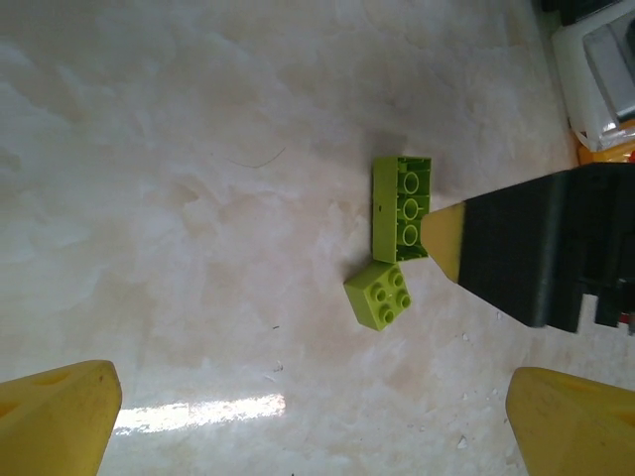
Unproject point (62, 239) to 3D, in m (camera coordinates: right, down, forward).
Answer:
(-0.101, -0.001, 0.156)

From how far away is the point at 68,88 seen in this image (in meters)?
0.152

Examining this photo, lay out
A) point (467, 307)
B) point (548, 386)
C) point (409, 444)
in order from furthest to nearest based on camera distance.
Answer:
1. point (467, 307)
2. point (409, 444)
3. point (548, 386)

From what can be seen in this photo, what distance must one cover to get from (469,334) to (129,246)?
0.276 meters

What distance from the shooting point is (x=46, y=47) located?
0.147 metres

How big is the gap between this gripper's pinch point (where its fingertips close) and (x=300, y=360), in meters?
0.141

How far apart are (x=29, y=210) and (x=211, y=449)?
144 mm

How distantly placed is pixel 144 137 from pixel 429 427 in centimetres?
29.1

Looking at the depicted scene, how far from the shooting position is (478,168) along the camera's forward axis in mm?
312

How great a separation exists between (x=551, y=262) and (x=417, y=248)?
0.363 feet

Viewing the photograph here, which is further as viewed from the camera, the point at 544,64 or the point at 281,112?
the point at 544,64

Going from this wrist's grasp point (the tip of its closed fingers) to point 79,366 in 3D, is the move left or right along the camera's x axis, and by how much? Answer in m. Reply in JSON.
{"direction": "left", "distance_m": 0.052}

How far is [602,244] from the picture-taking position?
141 mm

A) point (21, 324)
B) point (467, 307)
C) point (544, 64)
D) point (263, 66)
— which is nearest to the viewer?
point (21, 324)

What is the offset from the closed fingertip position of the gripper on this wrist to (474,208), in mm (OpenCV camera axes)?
(67, -48, 67)

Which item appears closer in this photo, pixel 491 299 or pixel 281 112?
pixel 491 299

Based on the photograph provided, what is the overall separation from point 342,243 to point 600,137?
29.3cm

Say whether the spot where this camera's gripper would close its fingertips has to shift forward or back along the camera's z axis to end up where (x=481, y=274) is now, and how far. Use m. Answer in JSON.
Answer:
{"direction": "forward", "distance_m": 0.067}

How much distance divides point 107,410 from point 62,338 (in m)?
0.089

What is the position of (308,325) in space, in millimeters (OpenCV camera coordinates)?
(-2, 50, 231)

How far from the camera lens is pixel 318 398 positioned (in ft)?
0.791

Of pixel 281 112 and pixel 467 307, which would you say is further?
pixel 467 307

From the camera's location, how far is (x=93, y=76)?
157 mm

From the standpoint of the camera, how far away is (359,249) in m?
0.248

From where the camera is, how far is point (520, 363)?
384 mm

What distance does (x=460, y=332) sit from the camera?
320 millimetres

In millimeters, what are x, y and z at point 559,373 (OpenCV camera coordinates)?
(55, 30, 86)
